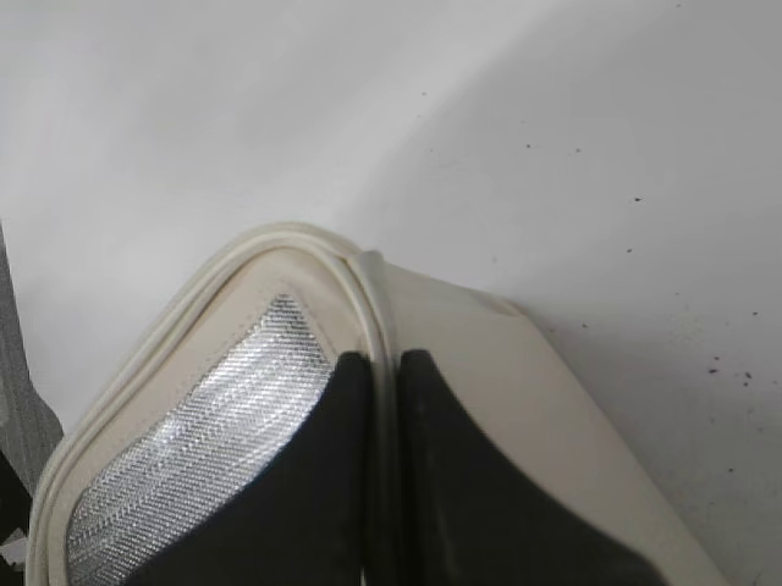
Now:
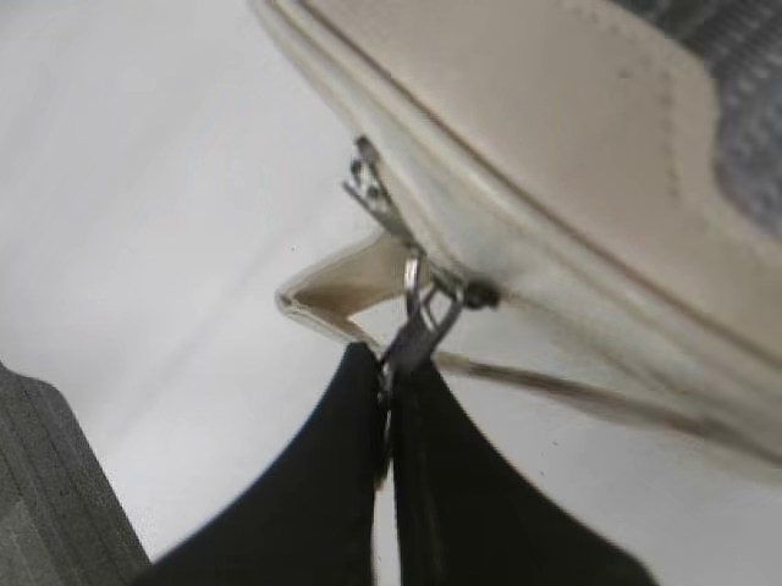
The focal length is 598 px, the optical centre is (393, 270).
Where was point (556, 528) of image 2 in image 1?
on the gripper
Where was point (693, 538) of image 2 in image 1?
out of view
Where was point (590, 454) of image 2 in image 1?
out of view
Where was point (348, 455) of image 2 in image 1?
on the gripper
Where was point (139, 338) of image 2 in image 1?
out of view
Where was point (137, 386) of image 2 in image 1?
out of view
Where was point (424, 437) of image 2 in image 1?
on the gripper
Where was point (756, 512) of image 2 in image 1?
out of view
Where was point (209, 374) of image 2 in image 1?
out of view
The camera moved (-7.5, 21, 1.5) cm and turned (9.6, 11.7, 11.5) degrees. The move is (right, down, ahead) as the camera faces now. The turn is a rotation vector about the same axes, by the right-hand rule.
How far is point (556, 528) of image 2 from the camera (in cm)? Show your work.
Same point in image 1: it moves with the camera, so can't triangulate
Depth ≈ 6.3 cm
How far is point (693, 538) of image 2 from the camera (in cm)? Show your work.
Same point in image 1: out of view, so can't triangulate
Depth ≈ 12.8 cm
